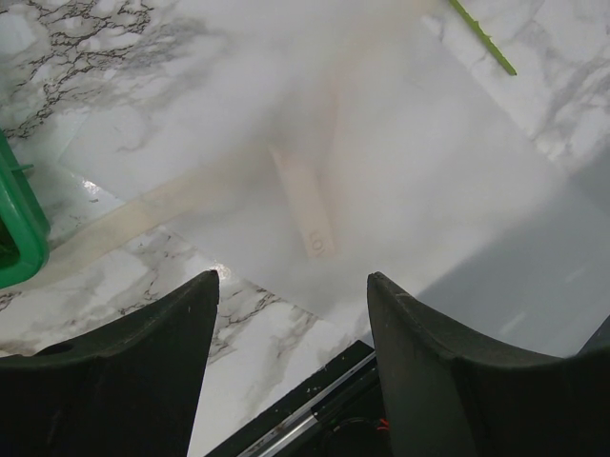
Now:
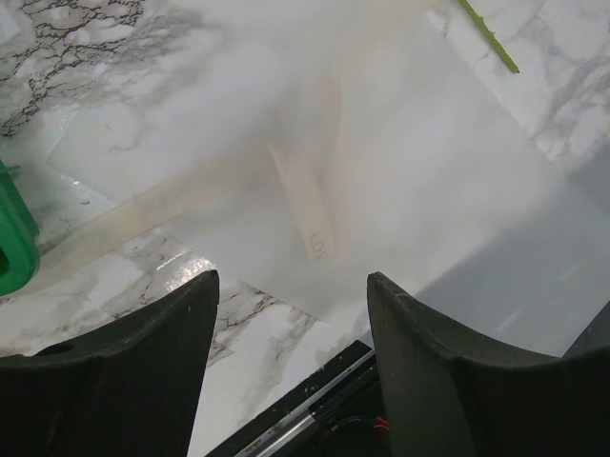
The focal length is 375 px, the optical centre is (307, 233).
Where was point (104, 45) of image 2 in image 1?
[113, 52]
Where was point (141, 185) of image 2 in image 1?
[147, 184]
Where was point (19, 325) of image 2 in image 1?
[30, 318]
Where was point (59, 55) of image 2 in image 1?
[72, 62]
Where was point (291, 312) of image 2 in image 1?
[292, 311]
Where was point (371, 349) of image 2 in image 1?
[373, 350]
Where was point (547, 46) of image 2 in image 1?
[544, 48]
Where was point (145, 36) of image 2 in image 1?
[151, 43]
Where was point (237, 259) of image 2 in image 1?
[239, 257]
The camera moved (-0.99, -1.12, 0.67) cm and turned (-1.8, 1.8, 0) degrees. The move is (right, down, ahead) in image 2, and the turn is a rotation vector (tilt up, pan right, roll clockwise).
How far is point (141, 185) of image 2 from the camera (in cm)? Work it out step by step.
Match in image 1: (147, 184)
Lens distortion: small
Without the rotation = (147, 184) rotated by (1.8, -1.8, 0) degrees = (132, 171)
Parallax in y = 171 − 185 = -14 px
Pixels from centre = 171 − 233 = -62 px
Depth = (focal length × move down − pixels from centre × move ahead) / parallax = (375 × (-1.12) − (-62) × 0.67) / (-14) = (-420 − (-41.54)) / (-14) = -378.46 / (-14) = 27.0 cm
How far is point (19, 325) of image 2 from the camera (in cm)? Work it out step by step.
Match in image 1: (30, 318)
Lens distortion: small
Without the rotation = (30, 318) rotated by (1.8, -1.8, 0) degrees = (13, 308)
Parallax in y = 308 − 325 = -17 px
Pixels from centre = 308 − 233 = 75 px
Depth = (focal length × move down − pixels from centre × move ahead) / parallax = (375 × (-1.12) − 75 × 0.67) / (-17) = (-420 − 50.25) / (-17) = -470.25 / (-17) = 27.7 cm
